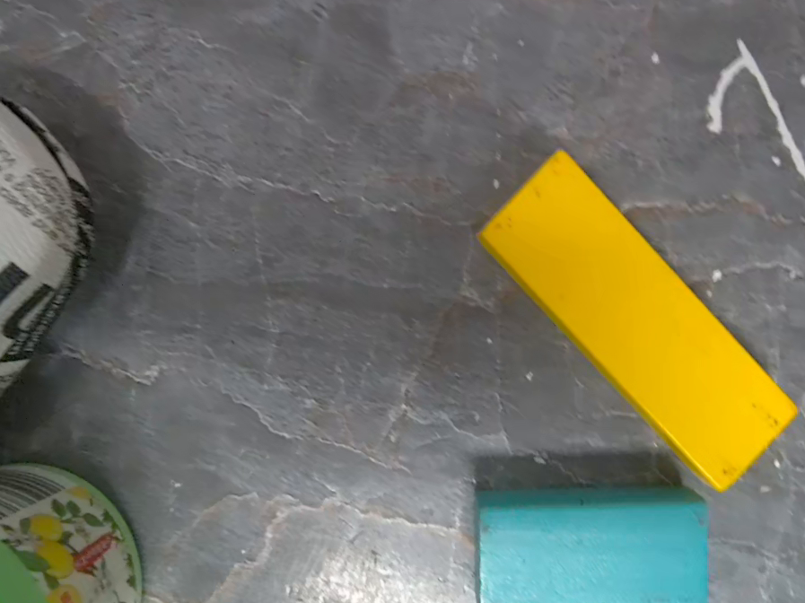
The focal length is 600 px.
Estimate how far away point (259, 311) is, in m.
0.168
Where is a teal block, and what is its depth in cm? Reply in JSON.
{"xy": [582, 554], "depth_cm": 15.8}
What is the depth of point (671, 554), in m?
0.159
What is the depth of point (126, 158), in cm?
16.6
